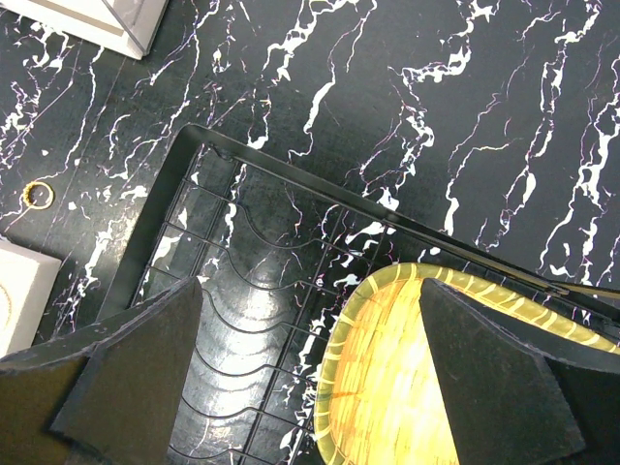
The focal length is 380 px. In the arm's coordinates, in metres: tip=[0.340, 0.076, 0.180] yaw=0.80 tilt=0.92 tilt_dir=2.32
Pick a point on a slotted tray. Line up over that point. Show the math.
Slotted tray: pixel (278, 244)
Spot straight below the gripper: (299, 269)
Offset right in the image ≈ -0.017 m
Offset up in the image ≈ 0.021 m
Image right, in the arm's axes = (cos(yaw), sin(yaw)) = (cos(0.80), sin(0.80)) = (0.697, 0.717)
Image up, in the arm's axes = (-sin(yaw), cos(yaw)) = (-0.717, 0.697)
Move = offset right * image right + offset up * image up = -0.017 * (0.697, 0.717) + 0.021 * (-0.717, 0.697) = (-0.027, 0.002) m
New position = tip + move = (0.340, 0.076) + (-0.027, 0.002) = (0.313, 0.078) m
Length of the move = sqrt((-0.027)^2 + 0.002^2) = 0.027 m
Lined up already (within 0.02 m)? 0.027 >= 0.02, so no
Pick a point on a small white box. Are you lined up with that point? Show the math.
Small white box: pixel (29, 271)
Spot straight below the gripper: (299, 269)
Offset right in the image ≈ -0.203 m
Offset up in the image ≈ 0.002 m
Image right, in the arm's axes = (cos(yaw), sin(yaw)) = (cos(0.80), sin(0.80)) = (0.697, 0.717)
Image up, in the arm's axes = (-sin(yaw), cos(yaw)) = (-0.717, 0.697)
Move = offset right * image right + offset up * image up = -0.203 * (0.697, 0.717) + 0.002 * (-0.717, 0.697) = (-0.143, -0.144) m
New position = tip + move = (0.340, 0.076) + (-0.143, -0.144) = (0.197, -0.068) m
Length of the move = sqrt((-0.143)^2 + (-0.144)^2) = 0.203 m
Lined up (within 0.02 m)? 0.203 >= 0.02, so no
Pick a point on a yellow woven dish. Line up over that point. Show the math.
Yellow woven dish: pixel (380, 412)
Spot straight below the gripper: (299, 269)
Offset right in the image ≈ 0.059 m
Offset up in the image ≈ -0.107 m
Image right, in the arm's axes = (cos(yaw), sin(yaw)) = (cos(0.80), sin(0.80)) = (0.697, 0.717)
Image up, in the arm's axes = (-sin(yaw), cos(yaw)) = (-0.717, 0.697)
Move = offset right * image right + offset up * image up = 0.059 * (0.697, 0.717) + (-0.107) * (-0.717, 0.697) = (0.118, -0.032) m
New position = tip + move = (0.340, 0.076) + (0.118, -0.032) = (0.458, 0.044) m
Length of the move = sqrt(0.118^2 + (-0.032)^2) = 0.122 m
Lined up already (within 0.02 m)? 0.122 >= 0.02, so no
